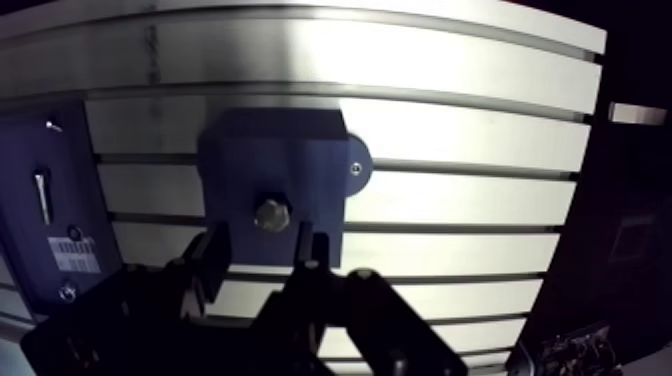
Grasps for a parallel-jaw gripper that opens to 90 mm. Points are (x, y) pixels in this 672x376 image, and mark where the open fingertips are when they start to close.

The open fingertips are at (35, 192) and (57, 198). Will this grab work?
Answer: Yes

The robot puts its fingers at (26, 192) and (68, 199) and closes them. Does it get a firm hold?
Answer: Yes

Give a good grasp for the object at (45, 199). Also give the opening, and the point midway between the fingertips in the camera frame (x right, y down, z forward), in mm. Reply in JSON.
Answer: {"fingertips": [[32, 192], [60, 197]], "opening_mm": 31, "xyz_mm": [-235, -3, 251]}

